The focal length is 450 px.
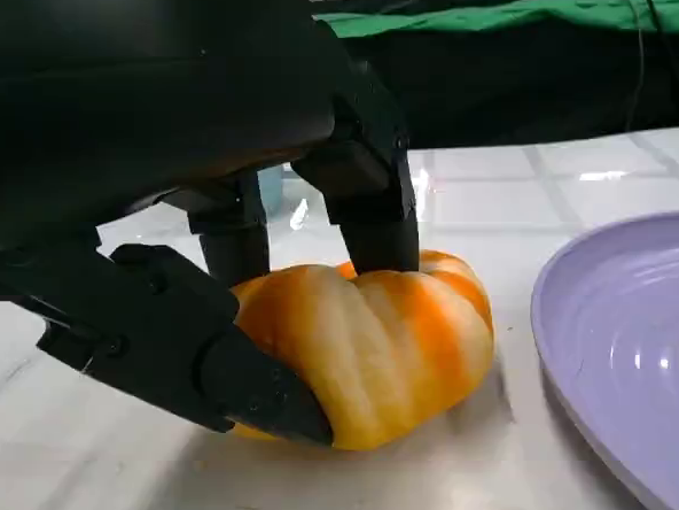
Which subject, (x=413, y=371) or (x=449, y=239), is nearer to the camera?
(x=413, y=371)

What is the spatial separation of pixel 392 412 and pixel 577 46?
59.0 centimetres

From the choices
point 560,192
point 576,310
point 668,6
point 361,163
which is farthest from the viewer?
point 668,6

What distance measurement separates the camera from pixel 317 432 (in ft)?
0.374

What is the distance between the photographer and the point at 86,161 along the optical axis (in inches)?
2.22

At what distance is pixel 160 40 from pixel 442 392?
0.113 m

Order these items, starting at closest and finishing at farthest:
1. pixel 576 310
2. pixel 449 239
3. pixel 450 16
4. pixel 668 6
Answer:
1. pixel 576 310
2. pixel 449 239
3. pixel 668 6
4. pixel 450 16

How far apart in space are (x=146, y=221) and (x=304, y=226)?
13.4 centimetres

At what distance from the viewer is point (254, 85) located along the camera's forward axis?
0.244 ft

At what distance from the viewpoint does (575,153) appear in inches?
15.16

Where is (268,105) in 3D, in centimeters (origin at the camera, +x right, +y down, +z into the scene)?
(-1.2, -2.5, 7.6)

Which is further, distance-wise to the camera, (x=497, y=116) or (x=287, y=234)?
(x=497, y=116)

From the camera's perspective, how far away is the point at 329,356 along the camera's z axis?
0.113 meters

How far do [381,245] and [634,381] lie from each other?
0.351 ft

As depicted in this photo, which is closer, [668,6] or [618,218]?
[618,218]

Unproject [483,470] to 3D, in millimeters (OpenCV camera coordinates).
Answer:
(45, 67, 138)

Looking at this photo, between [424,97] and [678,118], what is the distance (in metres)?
0.316

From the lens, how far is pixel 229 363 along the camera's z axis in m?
0.093

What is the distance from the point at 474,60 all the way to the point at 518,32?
0.060m

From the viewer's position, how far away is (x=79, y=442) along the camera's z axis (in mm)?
165

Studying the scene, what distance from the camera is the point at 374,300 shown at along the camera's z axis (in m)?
0.127

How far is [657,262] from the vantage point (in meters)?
0.208

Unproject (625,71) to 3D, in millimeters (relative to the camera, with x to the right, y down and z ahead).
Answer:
(351, -225, 548)
